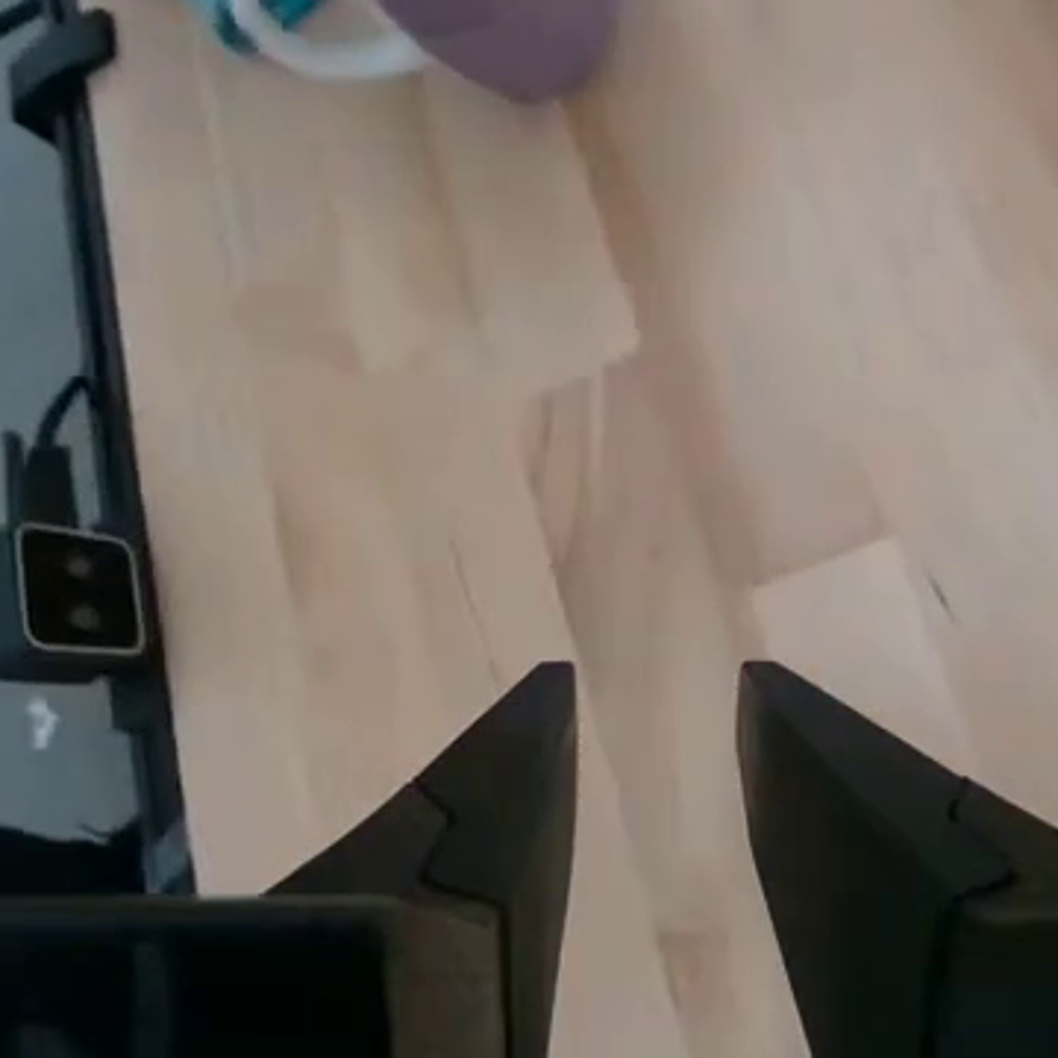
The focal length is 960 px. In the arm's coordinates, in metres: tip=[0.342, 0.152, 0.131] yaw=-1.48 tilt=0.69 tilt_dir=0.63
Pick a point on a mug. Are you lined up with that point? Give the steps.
Mug: at (524, 45)
Spot straight below the gripper: (853, 725)
Error right in the image ≈ -0.084 m
Error up in the image ≈ 0.210 m
Image right, in the arm's axes = (cos(yaw), sin(yaw)) = (cos(-1.48), sin(-1.48)) = (0.091, -0.996)
Image up, in the arm's axes = (-sin(yaw), cos(yaw)) = (0.996, 0.091)
Move = error right × image right + error up × image up = -0.084 × (0.091, -0.996) + 0.210 × (0.996, 0.091) = (0.202, 0.103) m
Goal = tip + move = (0.342, 0.152) + (0.202, 0.103) = (0.544, 0.255) m
Length of the move = √(0.202² + 0.103²) = 0.227 m
Lined up (within 0.02 m)? 0.227 ≥ 0.02, so no
